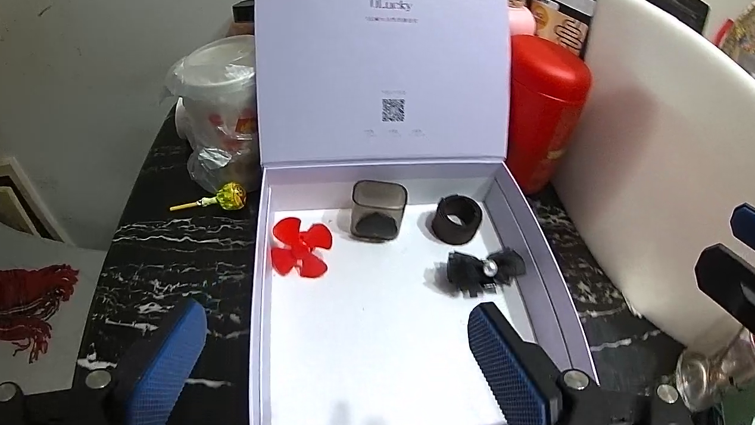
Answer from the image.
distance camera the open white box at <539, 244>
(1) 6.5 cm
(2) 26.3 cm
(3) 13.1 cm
(2)

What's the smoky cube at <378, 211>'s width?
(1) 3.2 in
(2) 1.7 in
(2)

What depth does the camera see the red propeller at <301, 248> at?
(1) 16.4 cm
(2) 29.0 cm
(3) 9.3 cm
(2)

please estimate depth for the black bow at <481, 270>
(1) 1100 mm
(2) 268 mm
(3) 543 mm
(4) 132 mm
(2)

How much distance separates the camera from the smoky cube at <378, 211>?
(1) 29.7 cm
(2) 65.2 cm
(1)

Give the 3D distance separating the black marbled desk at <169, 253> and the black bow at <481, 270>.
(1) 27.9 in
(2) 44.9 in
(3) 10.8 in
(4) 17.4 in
(3)

